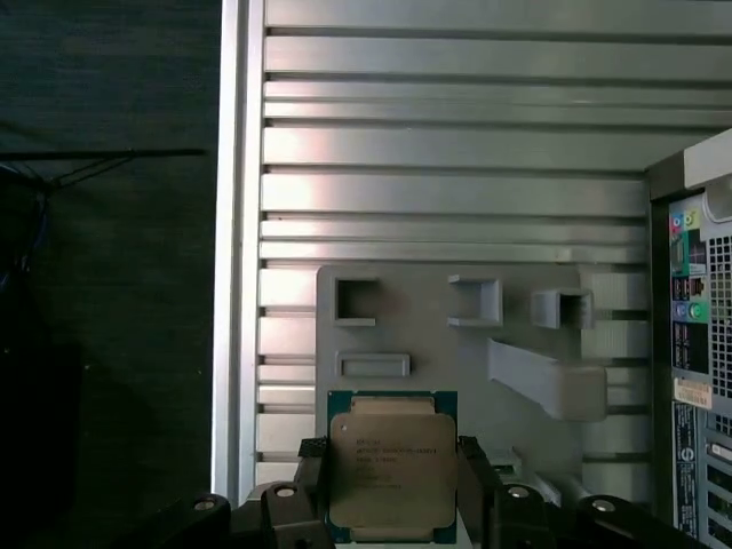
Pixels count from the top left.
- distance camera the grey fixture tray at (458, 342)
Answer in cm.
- 37.1 cm
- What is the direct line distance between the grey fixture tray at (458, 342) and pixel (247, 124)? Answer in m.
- 0.253 m
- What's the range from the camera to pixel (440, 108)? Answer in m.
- 0.385 m
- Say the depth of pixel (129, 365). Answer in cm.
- 119.7 cm
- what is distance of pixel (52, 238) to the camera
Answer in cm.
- 121.5 cm
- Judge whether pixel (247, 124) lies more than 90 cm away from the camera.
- no
